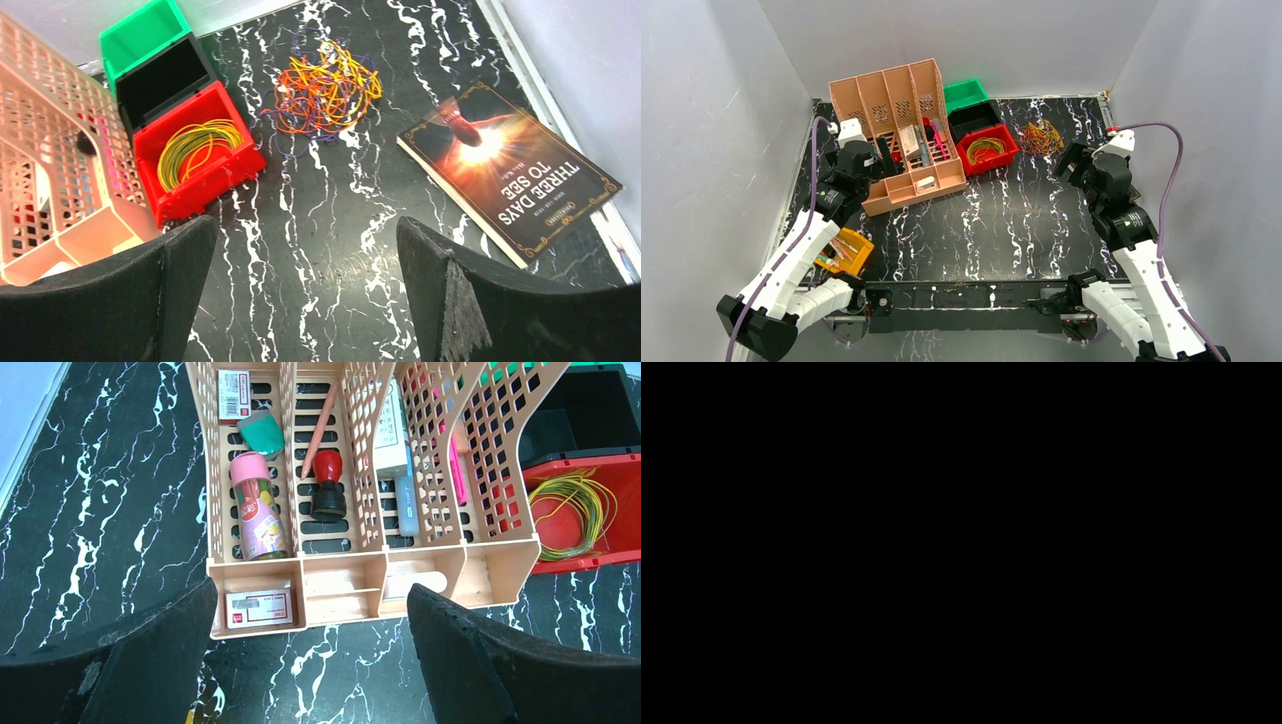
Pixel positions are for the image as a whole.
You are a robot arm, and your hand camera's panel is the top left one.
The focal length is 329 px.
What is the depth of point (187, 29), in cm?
50.1
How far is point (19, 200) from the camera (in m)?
0.490
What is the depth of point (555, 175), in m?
0.371
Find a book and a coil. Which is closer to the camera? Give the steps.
Book: pixel (508, 170), depth ≈ 38.4 cm
Coil: pixel (195, 148), depth ≈ 50.5 cm
Comparison: 38.4 < 50.5
Answer: book
